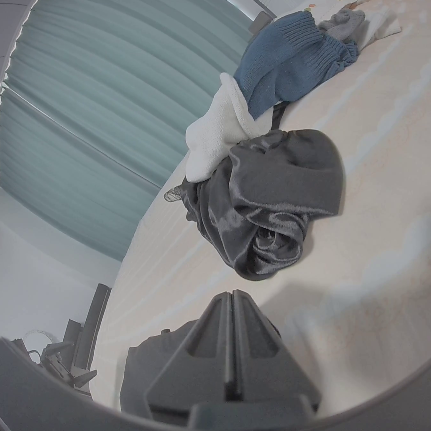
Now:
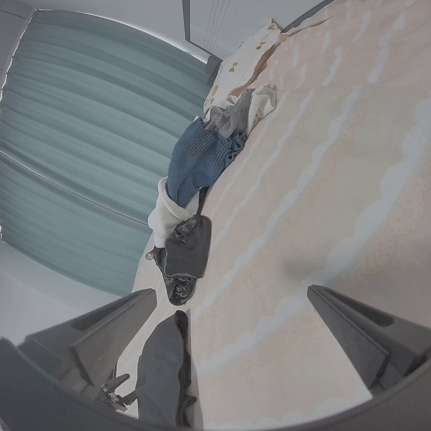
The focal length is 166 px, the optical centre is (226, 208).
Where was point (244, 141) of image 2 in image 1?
[357, 54]
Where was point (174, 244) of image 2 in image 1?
[253, 153]
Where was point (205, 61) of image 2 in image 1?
[252, 18]
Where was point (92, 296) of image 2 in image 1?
[84, 254]
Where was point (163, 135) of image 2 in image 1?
[192, 89]
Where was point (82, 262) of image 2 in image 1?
[78, 217]
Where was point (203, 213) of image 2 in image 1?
[288, 129]
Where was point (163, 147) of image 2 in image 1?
[189, 101]
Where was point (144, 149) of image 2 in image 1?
[166, 99]
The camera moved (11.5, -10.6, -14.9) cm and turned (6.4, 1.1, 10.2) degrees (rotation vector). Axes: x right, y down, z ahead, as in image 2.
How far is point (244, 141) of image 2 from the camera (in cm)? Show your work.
Match in image 1: (357, 54)
Lens distortion: too large to triangulate
Estimated depth ~ 32.9 cm
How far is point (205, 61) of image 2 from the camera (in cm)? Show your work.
Match in image 1: (252, 18)
Lens distortion: too large to triangulate
Estimated depth ~ 111.2 cm
